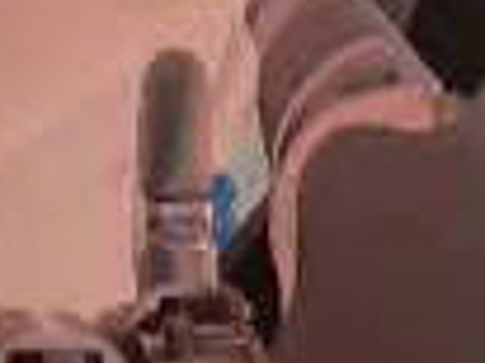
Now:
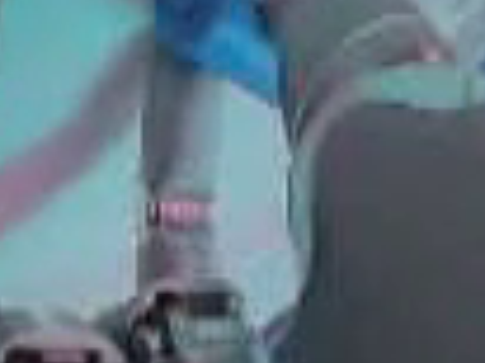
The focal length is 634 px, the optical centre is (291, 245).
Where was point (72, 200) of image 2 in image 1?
out of view
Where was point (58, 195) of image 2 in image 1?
out of view
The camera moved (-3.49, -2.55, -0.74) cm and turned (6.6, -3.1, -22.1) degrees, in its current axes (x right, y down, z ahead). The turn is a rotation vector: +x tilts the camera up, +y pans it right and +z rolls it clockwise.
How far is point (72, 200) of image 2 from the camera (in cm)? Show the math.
Match in image 1: out of view, so can't triangulate
Depth by eye ≈ 13.8 cm
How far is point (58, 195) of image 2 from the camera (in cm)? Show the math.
Match in image 1: out of view, so can't triangulate
Depth by eye ≈ 13.2 cm
